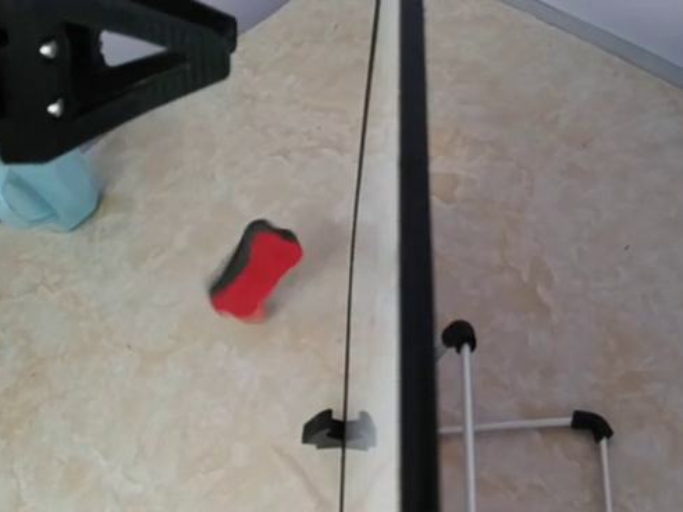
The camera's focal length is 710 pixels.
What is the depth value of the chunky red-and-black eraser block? approximately 17.7 inches
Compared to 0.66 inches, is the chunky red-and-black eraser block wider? yes
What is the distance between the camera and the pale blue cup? approximately 22.2 inches
